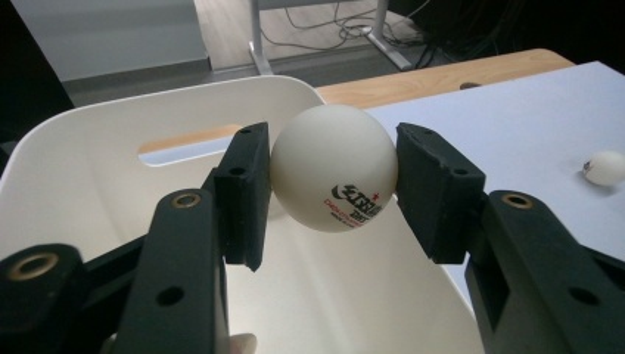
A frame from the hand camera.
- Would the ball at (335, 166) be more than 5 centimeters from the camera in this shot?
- Yes.
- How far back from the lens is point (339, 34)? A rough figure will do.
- 216 centimeters.
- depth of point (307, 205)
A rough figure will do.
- 11 centimeters.
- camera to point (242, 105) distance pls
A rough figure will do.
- 24 centimeters.
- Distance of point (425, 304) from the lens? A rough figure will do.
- 15 centimeters.
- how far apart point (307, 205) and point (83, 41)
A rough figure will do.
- 187 centimeters.
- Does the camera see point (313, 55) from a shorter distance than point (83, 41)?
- No.
